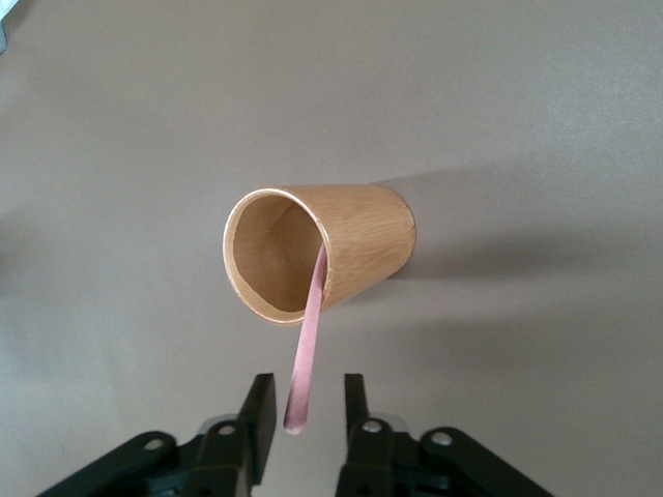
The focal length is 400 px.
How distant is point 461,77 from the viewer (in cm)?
27.8

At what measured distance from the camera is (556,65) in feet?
0.814

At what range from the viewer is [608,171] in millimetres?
243

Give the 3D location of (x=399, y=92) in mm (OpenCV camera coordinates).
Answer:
(49, -119, 302)

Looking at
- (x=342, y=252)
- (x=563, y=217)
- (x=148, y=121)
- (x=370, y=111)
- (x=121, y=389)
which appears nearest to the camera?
(x=342, y=252)

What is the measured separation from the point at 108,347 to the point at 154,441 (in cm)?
55.0

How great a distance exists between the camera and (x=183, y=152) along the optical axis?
43.1 cm

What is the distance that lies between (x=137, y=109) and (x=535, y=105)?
41.5cm

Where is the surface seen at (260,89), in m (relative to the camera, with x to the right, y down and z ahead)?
(-0.067, -0.147, 0.366)

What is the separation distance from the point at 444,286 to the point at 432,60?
166 millimetres

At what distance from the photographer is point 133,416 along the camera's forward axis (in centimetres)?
57.1

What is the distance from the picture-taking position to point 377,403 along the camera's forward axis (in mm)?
356

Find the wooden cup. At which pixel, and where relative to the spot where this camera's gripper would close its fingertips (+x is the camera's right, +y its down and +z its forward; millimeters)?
(353, 243), offset (22, -63, 74)

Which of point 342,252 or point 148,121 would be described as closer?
point 342,252

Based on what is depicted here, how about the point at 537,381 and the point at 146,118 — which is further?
the point at 146,118

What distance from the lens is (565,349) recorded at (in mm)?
271

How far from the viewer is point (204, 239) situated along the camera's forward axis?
1.430 feet

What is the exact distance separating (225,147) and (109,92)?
20.2cm
